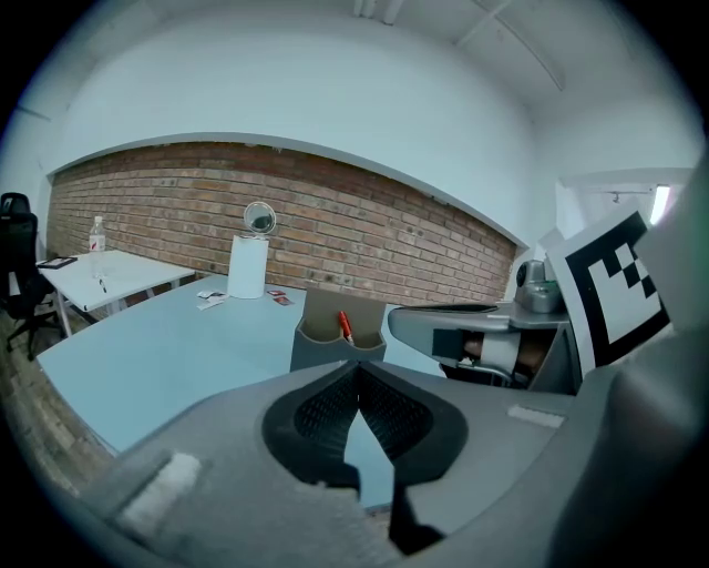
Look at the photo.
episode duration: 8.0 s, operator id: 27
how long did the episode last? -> 8.0 s
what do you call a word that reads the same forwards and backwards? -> It's called a palindrome.
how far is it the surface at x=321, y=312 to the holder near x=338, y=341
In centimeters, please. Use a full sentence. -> The real-world distance between the surface at x=321, y=312 and the holder near x=338, y=341 is approximately 6.8 cm.
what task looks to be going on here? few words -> Probably handling a pen and its holder
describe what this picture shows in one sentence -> A fisheye view over a gripper's black fingers shows a light blue table with a grey holder containing a red pen, a round mirror on a white stand and a second gripper, in front of a brick wall.
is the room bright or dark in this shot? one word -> Bright
